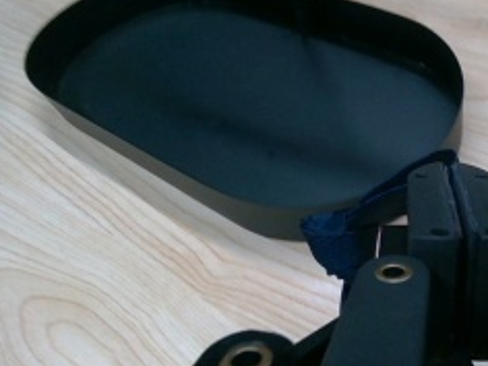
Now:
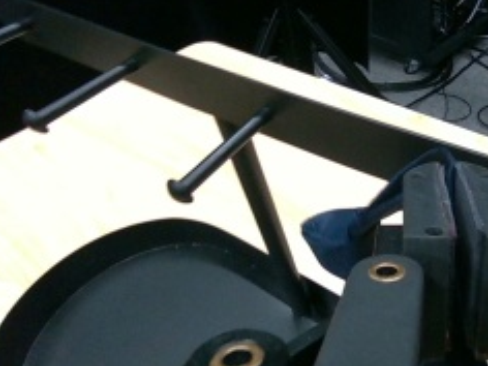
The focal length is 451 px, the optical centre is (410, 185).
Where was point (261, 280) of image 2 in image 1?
[270, 19]
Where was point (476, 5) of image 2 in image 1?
out of view
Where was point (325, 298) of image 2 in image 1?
[330, 11]
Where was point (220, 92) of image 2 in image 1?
out of view
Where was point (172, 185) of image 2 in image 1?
out of view
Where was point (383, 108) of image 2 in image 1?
out of view
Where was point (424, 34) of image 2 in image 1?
out of view
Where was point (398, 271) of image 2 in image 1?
on the gripper
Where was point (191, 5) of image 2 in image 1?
out of view
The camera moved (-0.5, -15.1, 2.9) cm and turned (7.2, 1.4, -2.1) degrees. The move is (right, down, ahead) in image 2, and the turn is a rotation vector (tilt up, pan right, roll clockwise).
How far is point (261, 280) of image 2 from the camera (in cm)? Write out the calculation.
Same point in image 1: (270, 19)
Lens distortion: small
Corrected for the turn = (270, 19) rotated by (-7.2, -1.4, 2.1) degrees = (268, 75)
Parallax in y = 75 - 280 = -205 px
Pixels from centre = 75 - 185 = -110 px
Depth = (focal length * move down - pixels from centre * move ahead) / parallax = (451 * (-15.1) - (-110) * 2.9) / (-205) = (-6810.1 - (-319)) / (-205) = -6491.1 / (-205) = 31.7 cm
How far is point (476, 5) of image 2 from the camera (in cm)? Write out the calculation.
Same point in image 1: out of view, so can't triangulate
Estimated depth ~ 177.2 cm
